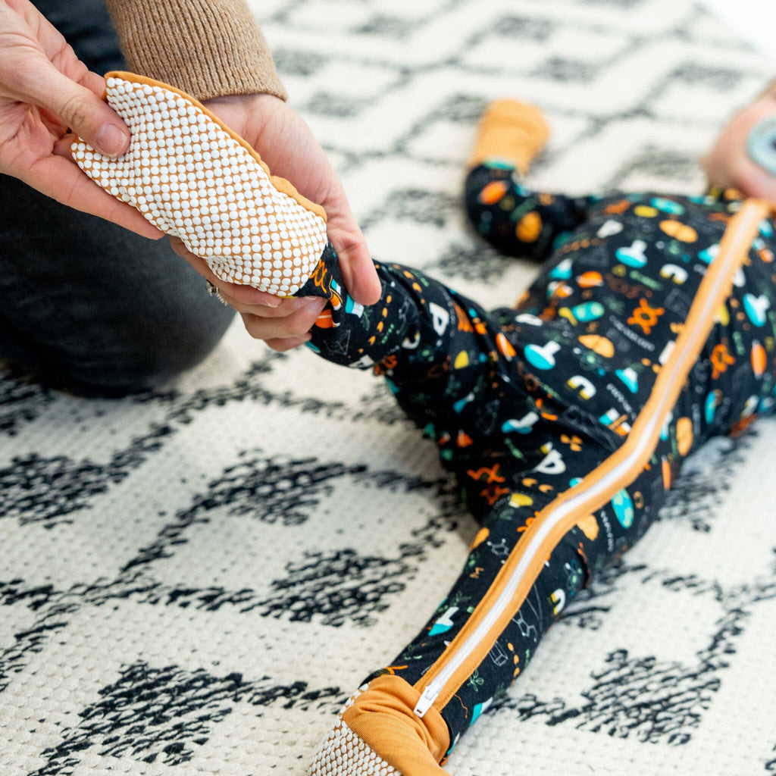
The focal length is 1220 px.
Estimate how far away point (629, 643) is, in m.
0.692
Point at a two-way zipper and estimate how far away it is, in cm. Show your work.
Pixel: (601, 476)
Endpoints: (422, 712), (771, 208)
Span in the image = √((771 − 422)² + (712 − 208)²) = 613 px
Actual span ≈ 35.0 cm
Distance from the camera = focal length × actual span ÷ span in the image = 1220 × 35.0 ÷ 613 = 69.7 cm
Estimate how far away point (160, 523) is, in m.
0.734
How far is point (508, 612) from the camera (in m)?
0.634
